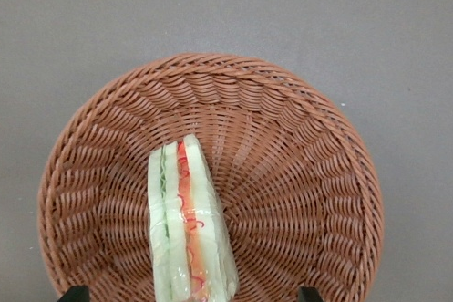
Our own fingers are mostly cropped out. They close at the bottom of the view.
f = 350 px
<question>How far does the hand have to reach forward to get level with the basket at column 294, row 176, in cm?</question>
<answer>approx. 17.1 cm</answer>
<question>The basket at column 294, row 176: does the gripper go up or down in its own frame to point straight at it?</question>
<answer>up</answer>
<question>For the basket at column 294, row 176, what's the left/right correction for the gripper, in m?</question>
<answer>right: 0.080 m</answer>
